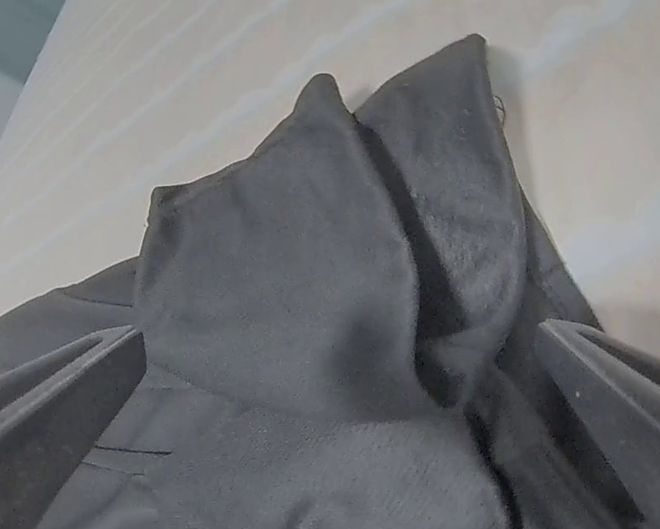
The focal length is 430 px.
The surface at (587, 385) has a depth from the camera of 79 mm.
The surface at (117, 168) has a depth from the camera of 343 mm.
The surface at (505, 91) has a depth from the camera of 147 mm.
The surface at (601, 284) has a depth from the camera of 120 mm.
